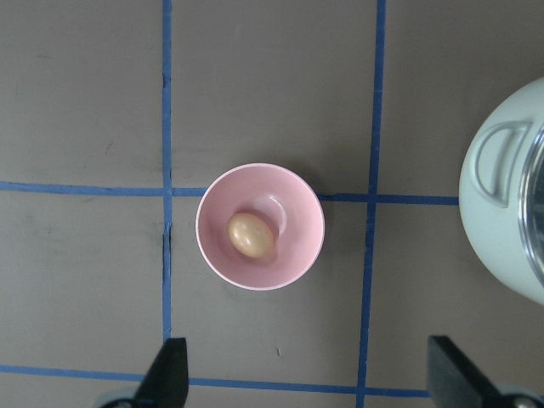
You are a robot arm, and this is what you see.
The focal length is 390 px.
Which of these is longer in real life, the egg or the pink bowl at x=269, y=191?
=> the pink bowl
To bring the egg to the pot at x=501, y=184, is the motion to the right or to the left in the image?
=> right
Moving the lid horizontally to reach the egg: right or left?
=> left
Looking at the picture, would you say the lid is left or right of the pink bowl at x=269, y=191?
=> right
